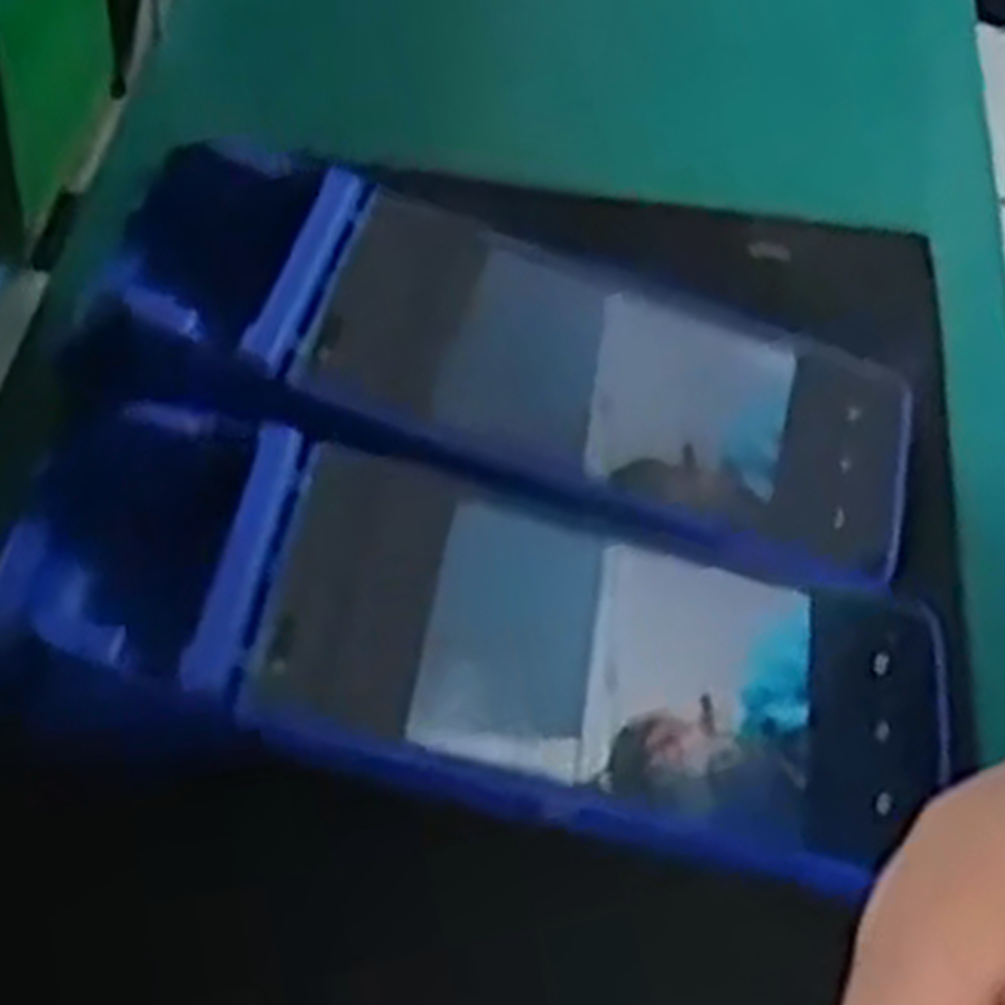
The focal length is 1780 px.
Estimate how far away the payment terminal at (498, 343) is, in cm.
47.4
